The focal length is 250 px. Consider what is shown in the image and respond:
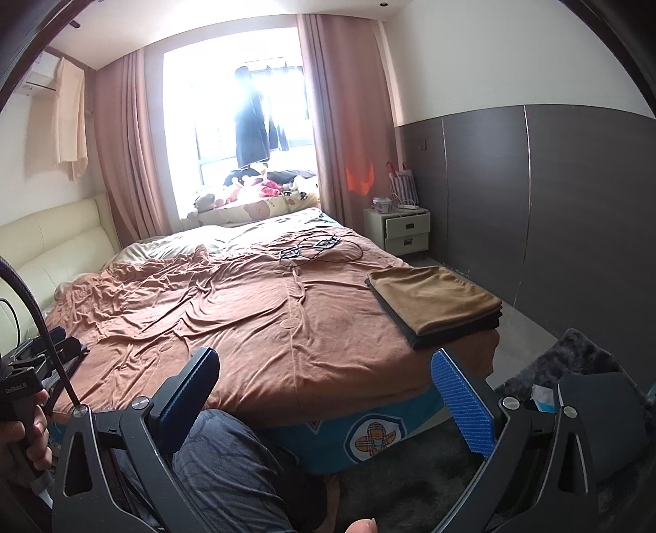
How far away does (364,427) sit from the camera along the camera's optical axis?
479 mm

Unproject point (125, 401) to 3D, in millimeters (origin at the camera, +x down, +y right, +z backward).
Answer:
(247, -414, -378)

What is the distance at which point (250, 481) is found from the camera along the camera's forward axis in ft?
0.89

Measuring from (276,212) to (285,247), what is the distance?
0.82m

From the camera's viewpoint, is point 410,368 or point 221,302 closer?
point 410,368

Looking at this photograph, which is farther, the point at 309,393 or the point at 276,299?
the point at 276,299

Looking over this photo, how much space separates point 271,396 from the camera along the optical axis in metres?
0.43

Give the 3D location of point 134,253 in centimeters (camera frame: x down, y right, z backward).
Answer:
(-16.0, -105.9, -115.7)

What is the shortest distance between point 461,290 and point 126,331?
0.96 m

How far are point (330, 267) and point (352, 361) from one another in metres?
0.45

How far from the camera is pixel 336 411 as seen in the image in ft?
1.47

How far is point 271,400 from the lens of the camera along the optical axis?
16.81 inches

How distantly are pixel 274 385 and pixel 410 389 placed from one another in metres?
0.26

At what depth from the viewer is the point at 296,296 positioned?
0.72 meters

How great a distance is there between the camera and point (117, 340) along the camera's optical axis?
58.0cm

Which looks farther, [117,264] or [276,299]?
[117,264]

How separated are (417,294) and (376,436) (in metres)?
0.34

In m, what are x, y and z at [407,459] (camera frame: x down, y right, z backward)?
(0.500, 0.231, -0.586)

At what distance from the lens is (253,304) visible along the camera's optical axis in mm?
716

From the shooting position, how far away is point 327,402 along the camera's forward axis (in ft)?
1.44

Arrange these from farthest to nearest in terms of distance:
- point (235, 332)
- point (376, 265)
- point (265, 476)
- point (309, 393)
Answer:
point (376, 265)
point (235, 332)
point (309, 393)
point (265, 476)

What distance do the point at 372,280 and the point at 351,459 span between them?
0.46 metres

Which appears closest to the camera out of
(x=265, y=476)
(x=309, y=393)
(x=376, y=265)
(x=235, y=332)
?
(x=265, y=476)
